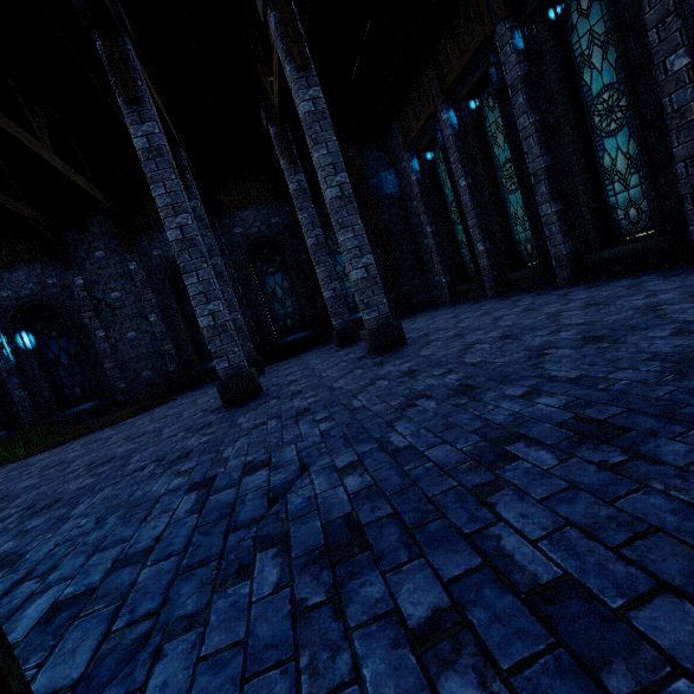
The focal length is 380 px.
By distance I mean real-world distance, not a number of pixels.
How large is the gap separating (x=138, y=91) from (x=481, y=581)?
28.0ft

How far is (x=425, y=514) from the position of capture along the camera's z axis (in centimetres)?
182

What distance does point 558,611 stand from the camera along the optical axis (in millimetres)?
1122

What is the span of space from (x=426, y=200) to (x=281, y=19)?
26.7 ft

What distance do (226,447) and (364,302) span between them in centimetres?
420

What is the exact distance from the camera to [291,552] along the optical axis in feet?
6.18

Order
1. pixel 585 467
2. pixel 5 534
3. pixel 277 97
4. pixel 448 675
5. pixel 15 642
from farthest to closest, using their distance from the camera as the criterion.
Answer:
pixel 277 97 → pixel 5 534 → pixel 15 642 → pixel 585 467 → pixel 448 675

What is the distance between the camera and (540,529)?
1.48m

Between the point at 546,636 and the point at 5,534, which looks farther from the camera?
the point at 5,534

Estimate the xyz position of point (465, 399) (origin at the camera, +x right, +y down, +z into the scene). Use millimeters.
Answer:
(1039, 454, 3279)

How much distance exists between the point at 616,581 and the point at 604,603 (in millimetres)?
100

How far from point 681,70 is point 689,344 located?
5.07 m

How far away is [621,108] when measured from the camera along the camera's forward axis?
670 centimetres

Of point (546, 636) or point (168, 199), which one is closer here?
point (546, 636)

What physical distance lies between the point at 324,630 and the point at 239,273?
14271 mm

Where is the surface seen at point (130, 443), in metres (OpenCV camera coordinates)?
(-3.75, 1.69, 6.66)

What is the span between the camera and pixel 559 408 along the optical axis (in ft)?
8.14

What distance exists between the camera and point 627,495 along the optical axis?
1497 mm

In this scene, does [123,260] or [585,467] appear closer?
[585,467]

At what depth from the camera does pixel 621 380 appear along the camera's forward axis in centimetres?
260

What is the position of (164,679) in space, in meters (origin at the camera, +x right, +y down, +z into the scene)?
(-0.66, 1.20, 1.37)

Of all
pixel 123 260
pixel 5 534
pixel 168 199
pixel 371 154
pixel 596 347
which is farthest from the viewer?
pixel 371 154

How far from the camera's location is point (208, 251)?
1077cm
